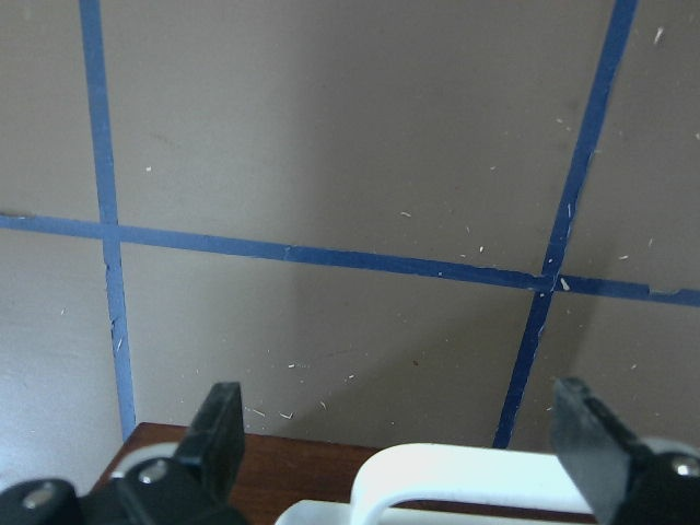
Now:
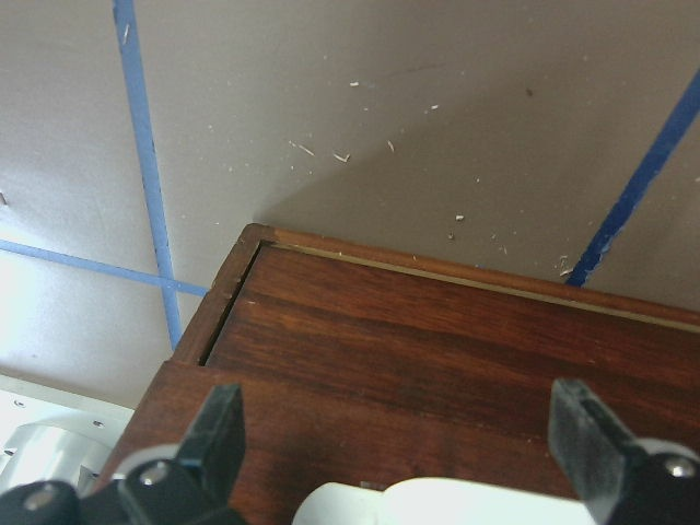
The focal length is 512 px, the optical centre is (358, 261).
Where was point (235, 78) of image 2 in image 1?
[202, 368]
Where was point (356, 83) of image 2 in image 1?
[292, 365]
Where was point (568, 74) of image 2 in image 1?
[438, 350]
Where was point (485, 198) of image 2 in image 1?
[400, 435]
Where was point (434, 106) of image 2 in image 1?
[351, 376]
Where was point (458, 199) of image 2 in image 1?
[380, 438]
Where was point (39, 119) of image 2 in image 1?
[41, 406]
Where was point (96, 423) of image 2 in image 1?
out of view
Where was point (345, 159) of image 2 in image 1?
[289, 416]
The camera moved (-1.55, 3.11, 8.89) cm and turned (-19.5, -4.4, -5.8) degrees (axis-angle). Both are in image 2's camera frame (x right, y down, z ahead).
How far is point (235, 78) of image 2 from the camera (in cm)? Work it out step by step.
In image 1: (202, 368)
Lens distortion: small
With the camera's turn undone = (202, 368) rotated by (19.5, 4.4, 5.8) degrees = (244, 178)
Parallax in y = 178 - 78 = 100 px
Pixels from centre = 178 - 261 = -83 px
Depth = (focal length · move down - pixels from centre · move ahead) / parallax = (512 · 3.11 - (-83) · 8.89) / 100 = (1592.32 - (-737.87)) / 100 = 2330.19 / 100 = 23.3 cm
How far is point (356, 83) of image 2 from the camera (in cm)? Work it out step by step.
In image 1: (292, 365)
Lens distortion: small
With the camera's turn undone = (292, 365) rotated by (19.5, 4.4, 5.8) degrees = (331, 184)
Parallax in y = 184 - 83 = 101 px
Pixels from centre = 184 - 261 = -77 px
Depth = (focal length · move down - pixels from centre · move ahead) / parallax = (512 · 3.11 - (-77) · 8.89) / 101 = (1592.32 - (-684.53)) / 101 = 2276.85 / 101 = 22.5 cm
